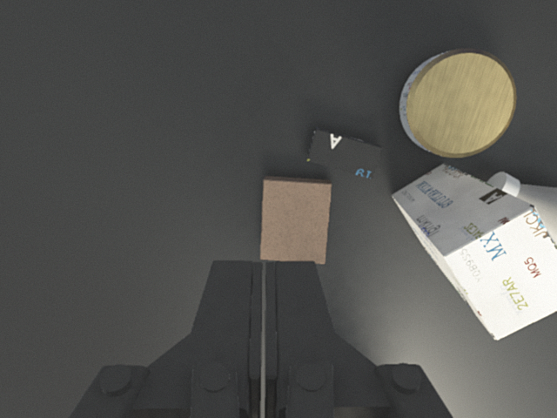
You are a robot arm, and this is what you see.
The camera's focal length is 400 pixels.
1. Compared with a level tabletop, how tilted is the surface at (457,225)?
90°.
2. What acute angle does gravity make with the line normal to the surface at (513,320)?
0°.
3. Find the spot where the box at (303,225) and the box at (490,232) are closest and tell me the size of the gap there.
0.06 meters.
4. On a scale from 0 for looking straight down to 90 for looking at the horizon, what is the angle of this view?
16°.
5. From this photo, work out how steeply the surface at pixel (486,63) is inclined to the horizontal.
0°.
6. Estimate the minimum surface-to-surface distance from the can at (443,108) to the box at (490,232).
0.01 meters.
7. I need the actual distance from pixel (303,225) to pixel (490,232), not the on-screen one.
0.18 meters.
